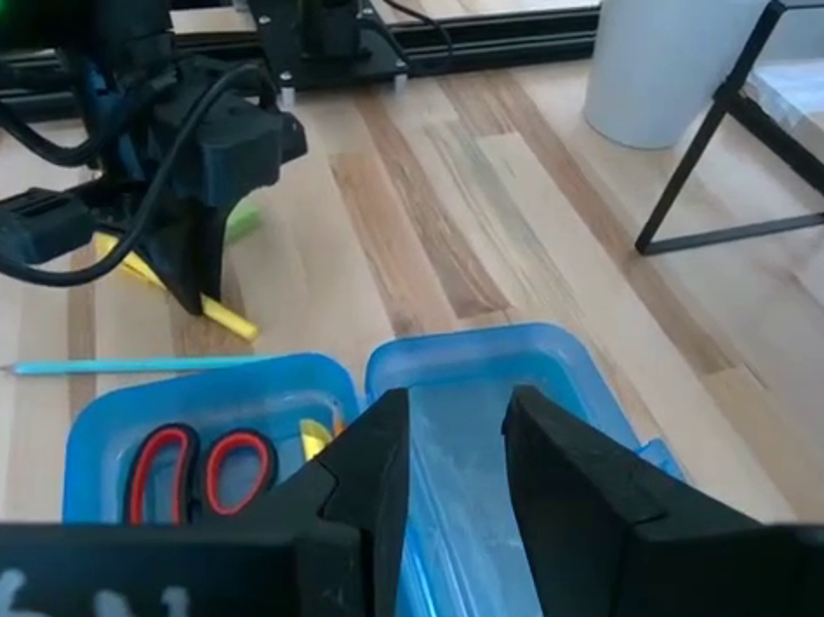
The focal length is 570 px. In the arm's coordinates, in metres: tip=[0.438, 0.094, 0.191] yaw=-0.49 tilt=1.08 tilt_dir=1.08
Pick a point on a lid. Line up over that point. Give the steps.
Lid: pixel (485, 376)
Going straight down, the gripper lands: below the image
Error right in the image ≈ 0.041 m
Error up in the image ≈ 0.141 m
Image right, in the arm's axes = (cos(yaw), sin(yaw)) = (cos(-0.49), sin(-0.49)) = (0.882, -0.471)
Image up, in the arm's axes = (-sin(yaw), cos(yaw)) = (0.471, 0.882)
Move = error right × image right + error up × image up = 0.041 × (0.882, -0.471) + 0.141 × (0.471, 0.882) = (0.103, 0.105) m
New position = tip + move = (0.438, 0.094) + (0.103, 0.105) = (0.541, 0.199) m
Length of the move = √(0.103² + 0.105²) = 0.147 m
Already lined up (within 0.02 m)? 0.147 ≥ 0.02, so no
